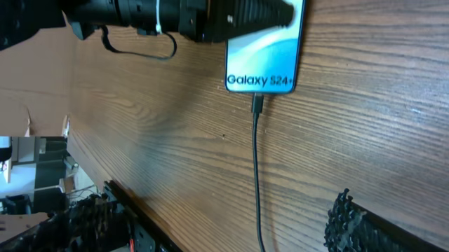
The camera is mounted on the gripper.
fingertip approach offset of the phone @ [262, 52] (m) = 0.172
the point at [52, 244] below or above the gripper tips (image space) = below
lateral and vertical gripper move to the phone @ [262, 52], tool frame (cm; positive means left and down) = (-4.0, -4.2)
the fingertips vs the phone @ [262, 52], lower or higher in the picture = lower
